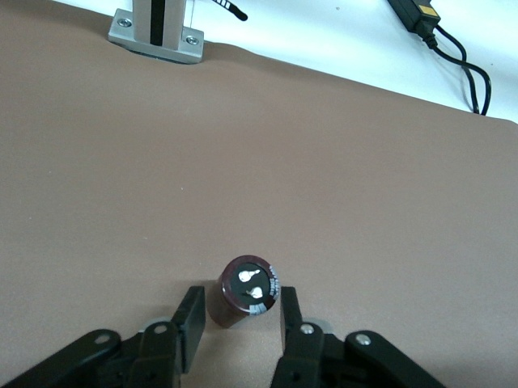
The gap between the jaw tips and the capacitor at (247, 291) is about 2 centimeters.
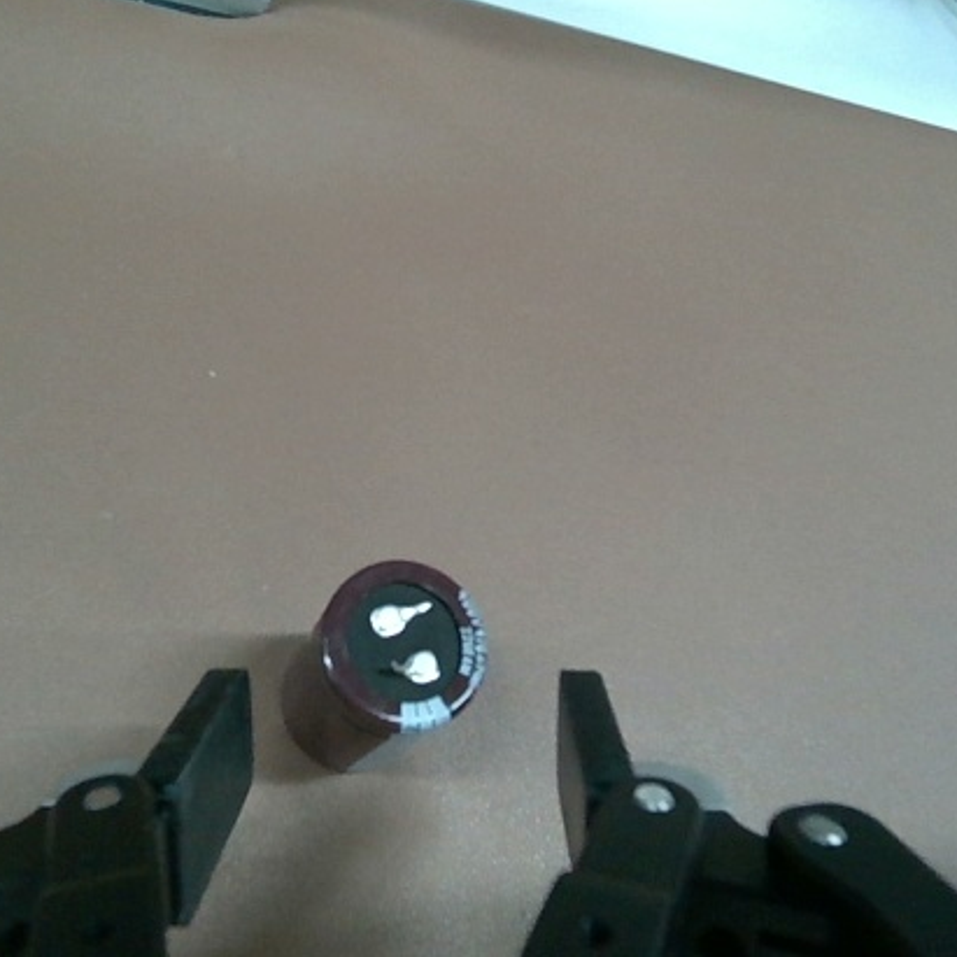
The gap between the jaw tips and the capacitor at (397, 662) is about 2 centimeters.
